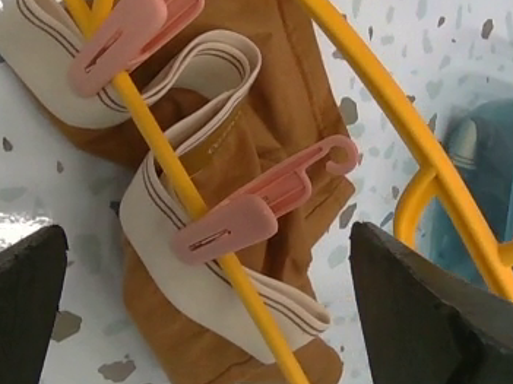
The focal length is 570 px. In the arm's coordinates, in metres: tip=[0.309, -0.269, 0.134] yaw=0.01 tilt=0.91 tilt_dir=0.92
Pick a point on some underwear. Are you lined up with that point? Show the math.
Underwear: pixel (187, 348)
Where the gripper would land if lowered straight down: (39, 158)
Gap right in the picture ≈ 0.046 m
Gap up in the picture ≈ -0.084 m
Picture right, in the arm's axes = (cos(yaw), sin(yaw)) = (cos(0.01), sin(0.01)) = (1.000, 0.010)
Picture up, in the arm's axes = (-sin(yaw), cos(yaw)) = (-0.010, 1.000)
Move = gap right × picture right + gap up × picture up = 0.046 × (1.000, 0.010) + (-0.084) × (-0.010, 1.000) = (0.047, -0.084) m
Target = tip + move = (0.309, -0.269) + (0.047, -0.084) = (0.356, -0.353) m
Distance to move = √(0.047² + (-0.084)²) = 0.096 m
Lined up (within 0.02 m)? 0.096 ≥ 0.02, so no
